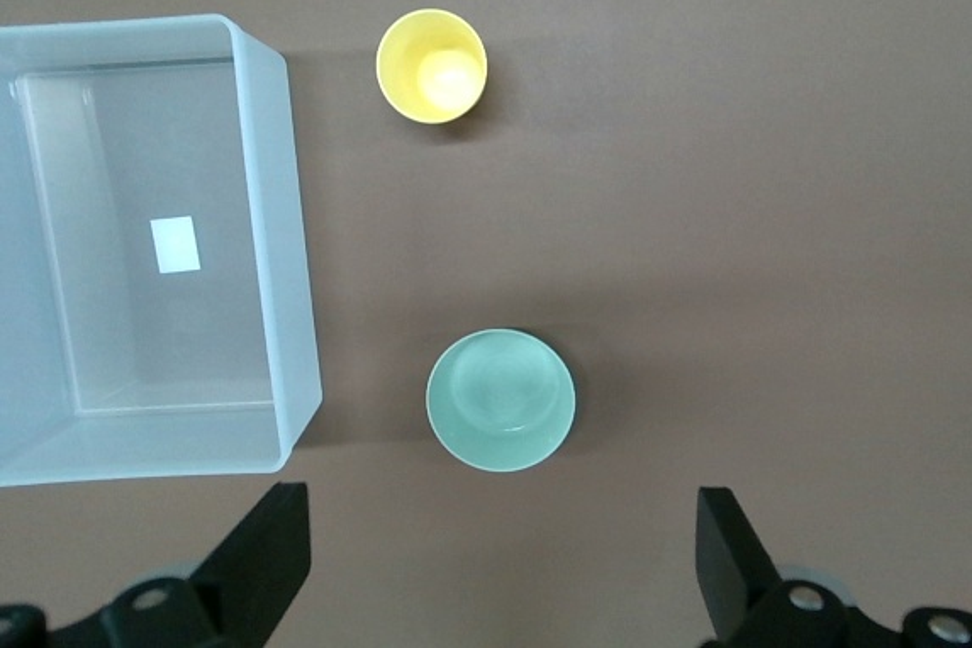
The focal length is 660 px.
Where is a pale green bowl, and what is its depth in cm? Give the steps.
Pixel: (499, 392)
Opposite edges: (428, 400), (574, 400)
Apparent span = 574 - 428 = 146 px
Actual span: about 12.2 cm
Depth = focal length * actual span / apparent span = 660 * 12.2 / 146 = 55.2 cm
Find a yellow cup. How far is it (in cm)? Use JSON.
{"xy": [431, 55], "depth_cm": 52.1}
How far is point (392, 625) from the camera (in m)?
0.610
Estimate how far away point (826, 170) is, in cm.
54.4
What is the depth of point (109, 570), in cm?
60.2
